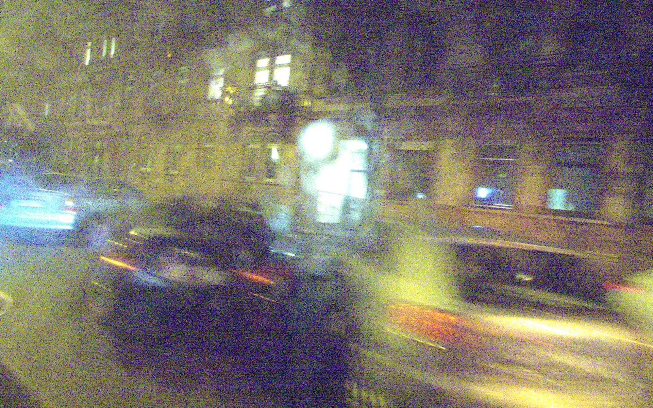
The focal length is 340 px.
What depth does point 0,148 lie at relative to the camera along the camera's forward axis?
79.7 ft

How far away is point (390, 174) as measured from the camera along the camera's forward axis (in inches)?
472

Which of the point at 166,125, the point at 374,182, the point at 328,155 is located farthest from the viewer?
the point at 166,125

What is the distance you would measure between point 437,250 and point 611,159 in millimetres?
9364

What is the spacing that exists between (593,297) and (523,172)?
852 cm

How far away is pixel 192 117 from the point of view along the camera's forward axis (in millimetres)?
17715

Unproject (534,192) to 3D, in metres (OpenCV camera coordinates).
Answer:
(5.84, -0.57, 9.48)

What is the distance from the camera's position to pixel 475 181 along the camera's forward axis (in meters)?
10.4

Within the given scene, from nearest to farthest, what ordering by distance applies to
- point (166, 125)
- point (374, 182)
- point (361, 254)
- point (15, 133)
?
1. point (361, 254)
2. point (374, 182)
3. point (166, 125)
4. point (15, 133)

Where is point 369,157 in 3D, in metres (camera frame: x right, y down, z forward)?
(1.02, -1.33, 8.33)

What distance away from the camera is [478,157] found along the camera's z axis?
1039cm

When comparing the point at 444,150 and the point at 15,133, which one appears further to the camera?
the point at 15,133

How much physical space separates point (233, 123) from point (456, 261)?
571 inches

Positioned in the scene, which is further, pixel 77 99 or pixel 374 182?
pixel 77 99

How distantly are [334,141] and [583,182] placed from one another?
395 inches

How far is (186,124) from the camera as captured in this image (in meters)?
17.6

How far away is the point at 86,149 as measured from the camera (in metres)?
23.6

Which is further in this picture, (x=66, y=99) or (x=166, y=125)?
(x=66, y=99)

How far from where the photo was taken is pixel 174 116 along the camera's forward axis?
17.0m

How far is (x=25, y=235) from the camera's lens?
7.08m

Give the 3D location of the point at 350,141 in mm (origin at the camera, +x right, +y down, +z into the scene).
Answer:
(929, -2823, 13696)

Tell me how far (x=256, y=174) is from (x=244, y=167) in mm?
1055

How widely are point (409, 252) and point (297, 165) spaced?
1184 cm
